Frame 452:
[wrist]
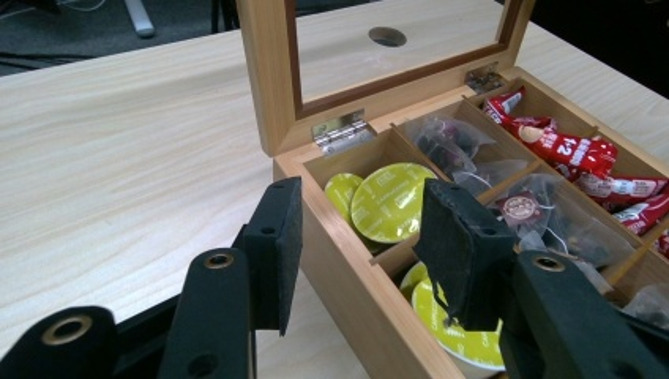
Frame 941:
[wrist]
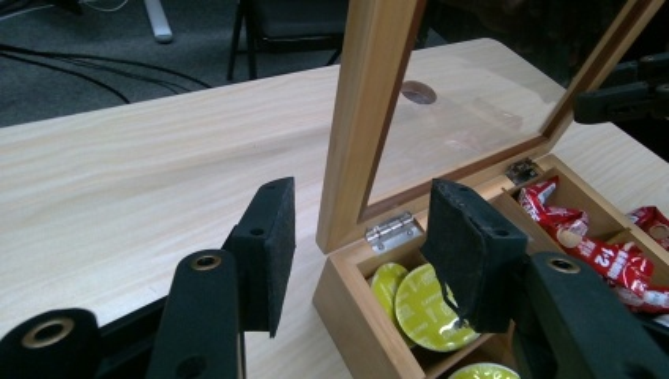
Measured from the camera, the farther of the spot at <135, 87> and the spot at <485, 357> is the spot at <135, 87>.
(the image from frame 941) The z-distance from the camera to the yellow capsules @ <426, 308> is 20.2 cm.
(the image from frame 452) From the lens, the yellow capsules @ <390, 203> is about 19.3 cm away.
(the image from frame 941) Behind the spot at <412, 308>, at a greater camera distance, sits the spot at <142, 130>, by 12.4 cm.
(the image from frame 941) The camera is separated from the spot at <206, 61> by 145.0 cm.
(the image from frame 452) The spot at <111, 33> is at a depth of 145.0 cm.
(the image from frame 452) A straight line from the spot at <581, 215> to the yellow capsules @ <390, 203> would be 11.6 cm long.
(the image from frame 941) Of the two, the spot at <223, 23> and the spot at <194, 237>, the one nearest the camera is the spot at <194, 237>.
